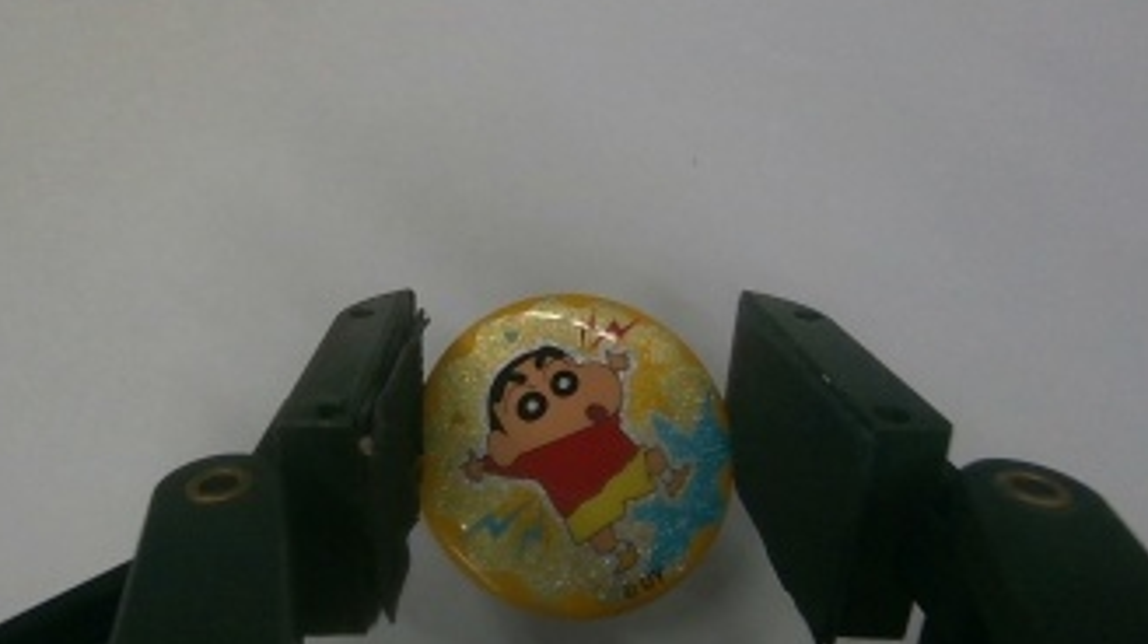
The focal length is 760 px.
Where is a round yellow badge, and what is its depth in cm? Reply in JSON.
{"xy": [575, 418], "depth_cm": 8.9}
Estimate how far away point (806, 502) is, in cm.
7.8
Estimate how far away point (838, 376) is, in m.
0.076
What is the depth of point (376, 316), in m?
0.094
